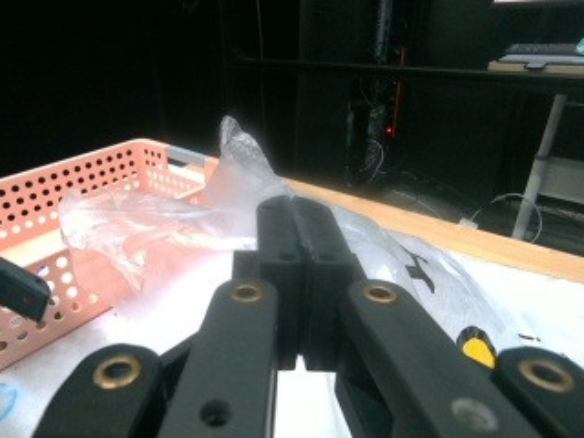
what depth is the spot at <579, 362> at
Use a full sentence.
Measured from the camera, the spot at <579, 362> is 11.0 inches away.
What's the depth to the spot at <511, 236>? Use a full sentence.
The scene depth at the spot at <511, 236> is 63.8 inches.
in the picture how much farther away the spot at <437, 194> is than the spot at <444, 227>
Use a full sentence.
Compared with the spot at <444, 227>, the spot at <437, 194> is farther from the lens by 58.6 inches.
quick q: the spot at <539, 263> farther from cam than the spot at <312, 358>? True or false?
True
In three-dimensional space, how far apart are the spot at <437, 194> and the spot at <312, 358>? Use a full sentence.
distance from the spot at <437, 194> to the spot at <312, 358> is roughly 79.8 inches
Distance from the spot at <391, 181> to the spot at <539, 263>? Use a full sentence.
As the crow flies, the spot at <539, 263> to the spot at <391, 181> is 66.7 inches.
